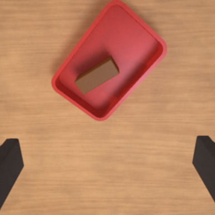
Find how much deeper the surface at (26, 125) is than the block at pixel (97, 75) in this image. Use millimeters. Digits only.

84

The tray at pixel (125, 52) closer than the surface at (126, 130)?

yes

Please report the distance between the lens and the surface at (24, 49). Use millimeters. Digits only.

353

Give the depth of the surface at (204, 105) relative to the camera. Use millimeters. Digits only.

385

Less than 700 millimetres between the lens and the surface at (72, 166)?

yes

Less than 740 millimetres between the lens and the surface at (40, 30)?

yes

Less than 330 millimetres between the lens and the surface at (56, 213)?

no

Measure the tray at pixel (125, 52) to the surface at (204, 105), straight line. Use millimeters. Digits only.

174

